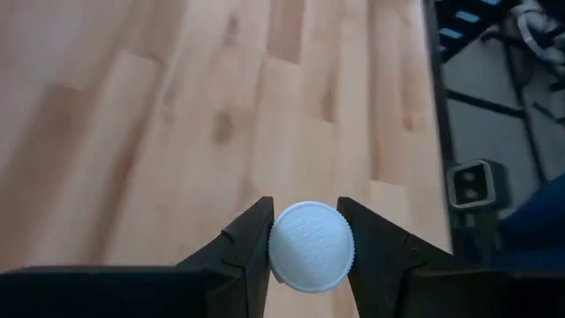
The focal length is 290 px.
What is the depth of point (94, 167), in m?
0.230
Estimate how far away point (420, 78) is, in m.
0.377
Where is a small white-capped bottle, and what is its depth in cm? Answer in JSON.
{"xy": [311, 246], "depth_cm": 8.4}
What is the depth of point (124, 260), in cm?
21.4
